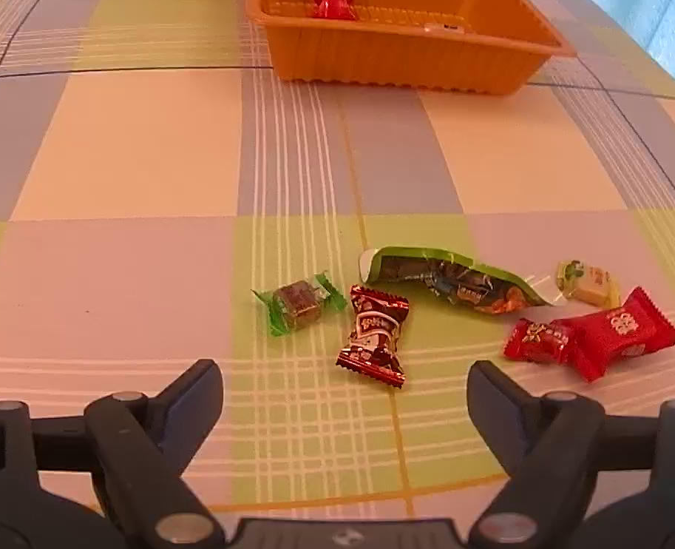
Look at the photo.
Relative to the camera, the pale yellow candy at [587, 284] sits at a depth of 0.315 metres.
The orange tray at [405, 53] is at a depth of 0.398 metres.
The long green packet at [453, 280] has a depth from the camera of 0.288 metres.
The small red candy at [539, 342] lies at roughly 0.279 metres from the camera.
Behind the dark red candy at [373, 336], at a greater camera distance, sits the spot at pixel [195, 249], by 0.041 metres.
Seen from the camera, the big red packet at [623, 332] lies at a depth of 0.276 metres.
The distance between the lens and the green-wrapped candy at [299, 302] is 0.277 metres.
